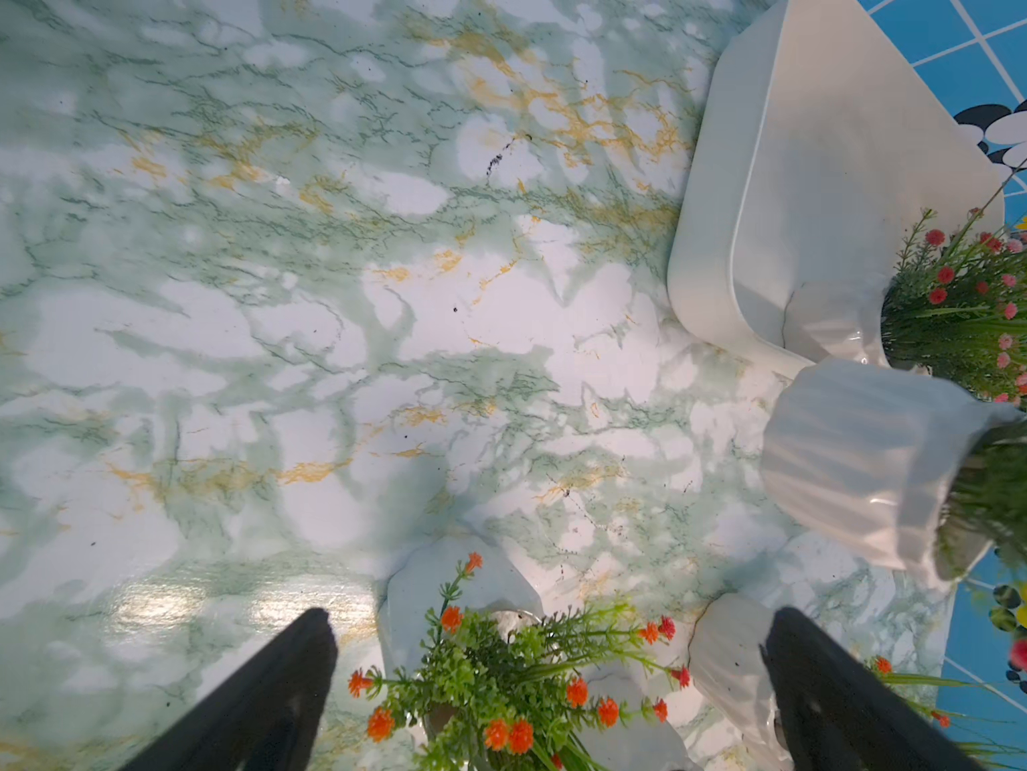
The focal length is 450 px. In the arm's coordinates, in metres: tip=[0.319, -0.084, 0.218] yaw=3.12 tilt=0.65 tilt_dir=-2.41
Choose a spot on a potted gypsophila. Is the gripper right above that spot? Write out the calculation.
Potted gypsophila: at (527, 738)
Where the gripper would land: (379, 454)
Error right in the picture ≈ 0.018 m
Error up in the picture ≈ -0.061 m
Picture right, in the arm's axes = (cos(yaw), sin(yaw)) = (cos(3.12), sin(3.12)) = (-1.000, 0.022)
Picture up, in the arm's axes = (-sin(yaw), cos(yaw)) = (-0.022, -1.000)
Move = error right × picture right + error up × picture up = 0.018 × (-1.000, 0.022) + (-0.061) × (-0.022, -1.000) = (-0.017, 0.061) m
Goal = tip + move = (0.319, -0.084) + (-0.017, 0.061) = (0.302, -0.023) m
Distance to move = √((-0.017)² + 0.061²) = 0.063 m
Lined up (within 0.02 m)? 0.063 ≥ 0.02, so no
